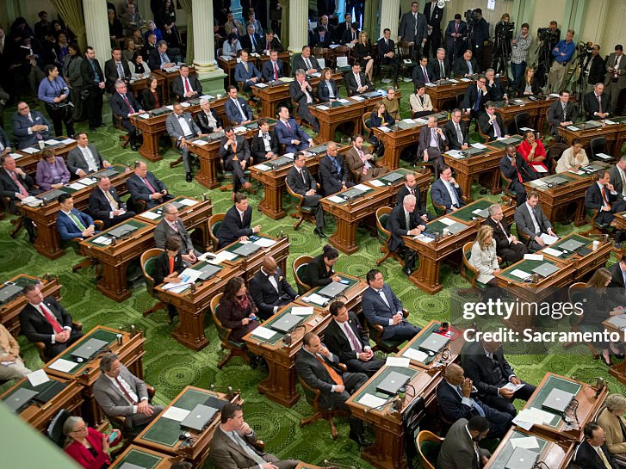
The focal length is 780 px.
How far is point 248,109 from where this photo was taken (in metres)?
12.8

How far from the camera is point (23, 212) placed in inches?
374

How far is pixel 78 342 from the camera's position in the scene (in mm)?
6902

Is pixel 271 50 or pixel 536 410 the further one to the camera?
pixel 271 50

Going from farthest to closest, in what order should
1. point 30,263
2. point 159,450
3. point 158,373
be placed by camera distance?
point 30,263 → point 158,373 → point 159,450

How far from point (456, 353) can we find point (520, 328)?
64.2 inches

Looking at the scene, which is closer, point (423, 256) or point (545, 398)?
point (545, 398)

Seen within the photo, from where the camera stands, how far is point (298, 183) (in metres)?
10.4

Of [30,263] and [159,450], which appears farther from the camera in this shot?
[30,263]

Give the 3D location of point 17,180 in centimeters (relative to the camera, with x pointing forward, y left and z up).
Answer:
(996, 368, 68)

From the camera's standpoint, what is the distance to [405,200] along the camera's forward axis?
9068 millimetres

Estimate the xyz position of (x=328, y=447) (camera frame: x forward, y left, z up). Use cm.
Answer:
(668, -14, -183)

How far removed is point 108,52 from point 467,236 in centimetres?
807

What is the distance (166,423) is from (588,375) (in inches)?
165

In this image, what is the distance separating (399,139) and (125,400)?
677cm

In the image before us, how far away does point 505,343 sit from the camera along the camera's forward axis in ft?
26.8

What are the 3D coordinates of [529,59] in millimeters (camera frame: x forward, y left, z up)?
(17066, -4853, 3913)

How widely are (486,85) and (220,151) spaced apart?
517 centimetres

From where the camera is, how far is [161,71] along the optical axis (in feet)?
46.9

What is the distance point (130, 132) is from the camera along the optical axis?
497 inches

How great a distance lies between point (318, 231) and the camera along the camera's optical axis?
1019 centimetres

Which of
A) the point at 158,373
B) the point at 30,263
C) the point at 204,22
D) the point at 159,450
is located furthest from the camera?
the point at 204,22

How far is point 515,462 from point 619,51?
11.1m
